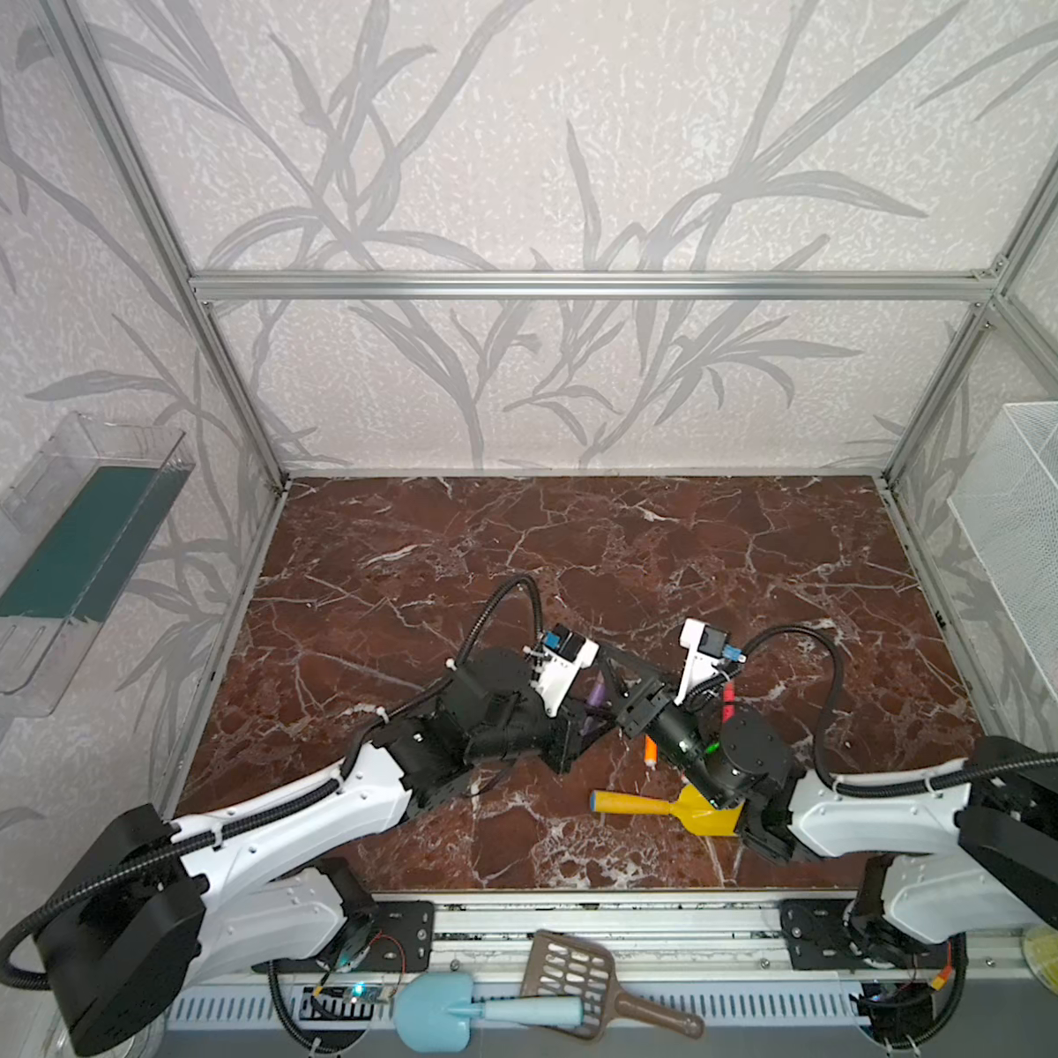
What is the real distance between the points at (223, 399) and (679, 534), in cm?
81.7
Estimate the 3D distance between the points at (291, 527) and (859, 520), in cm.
102.2
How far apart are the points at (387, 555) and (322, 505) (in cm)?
18.2
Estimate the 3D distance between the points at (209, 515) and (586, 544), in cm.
62.7
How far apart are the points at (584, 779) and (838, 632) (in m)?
0.47
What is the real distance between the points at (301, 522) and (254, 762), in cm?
43.5
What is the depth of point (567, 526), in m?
1.16
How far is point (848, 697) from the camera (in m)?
0.95
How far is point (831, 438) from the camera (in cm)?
123.4
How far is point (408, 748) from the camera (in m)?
0.59
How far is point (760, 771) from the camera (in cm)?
58.5
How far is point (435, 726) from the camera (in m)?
0.63
